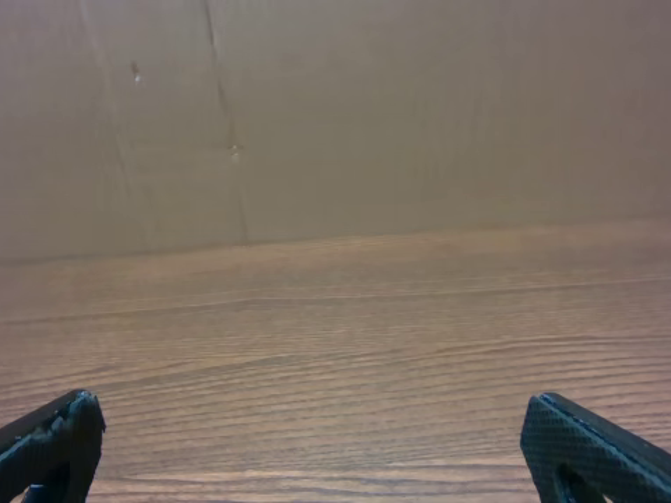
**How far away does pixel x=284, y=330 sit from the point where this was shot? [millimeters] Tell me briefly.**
445 mm or so.

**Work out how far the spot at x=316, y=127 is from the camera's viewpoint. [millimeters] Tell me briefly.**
Estimated at 570 mm.

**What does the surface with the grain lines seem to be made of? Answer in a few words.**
Wood or wood-look laminate

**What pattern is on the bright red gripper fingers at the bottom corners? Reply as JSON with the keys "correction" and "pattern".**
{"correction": "the gripper fingers are dark, not bright red", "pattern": "fine ridges"}

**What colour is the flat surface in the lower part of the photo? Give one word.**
Brown

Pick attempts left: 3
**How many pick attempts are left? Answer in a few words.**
3 pick attempts

